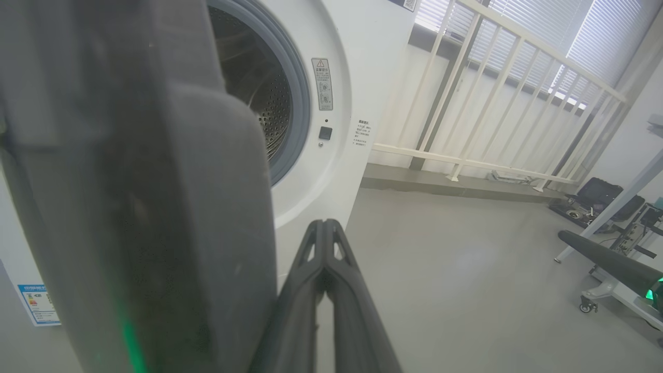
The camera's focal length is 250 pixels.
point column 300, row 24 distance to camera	0.4m
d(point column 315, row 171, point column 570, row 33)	2.3m
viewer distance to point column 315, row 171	0.5m
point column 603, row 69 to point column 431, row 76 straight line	1.7m
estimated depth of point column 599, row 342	0.8m
